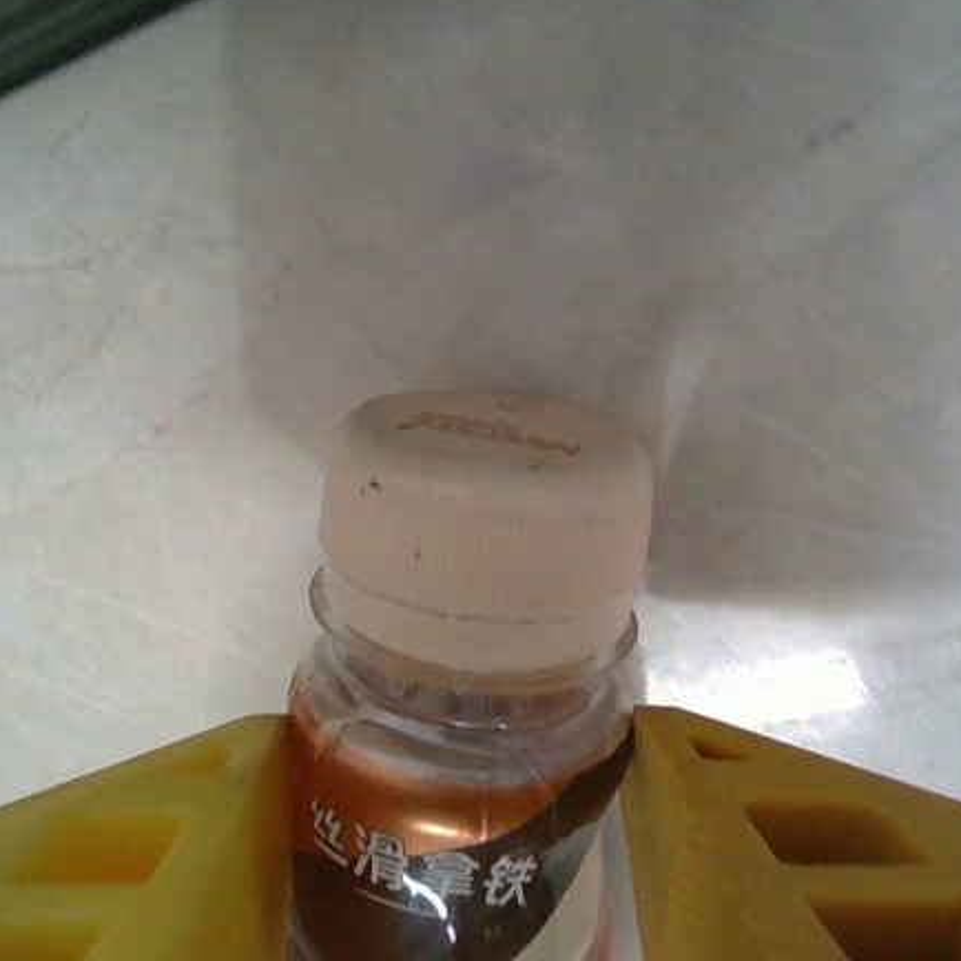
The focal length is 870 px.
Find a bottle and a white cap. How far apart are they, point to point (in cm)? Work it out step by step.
Bottle: pixel (463, 727), depth ≈ 7.6 cm
White cap: pixel (483, 530), depth ≈ 7.3 cm
Gap across the image ≈ 1.8 cm
Depth gap = 7.6 - 7.3 = 0.3 cm
Distance = √(gap across the image² + depth gap²) = √(1.8² + 0.3²) = 1.8 cm
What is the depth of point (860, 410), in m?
0.092
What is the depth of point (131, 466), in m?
0.121
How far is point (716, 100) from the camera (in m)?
0.085
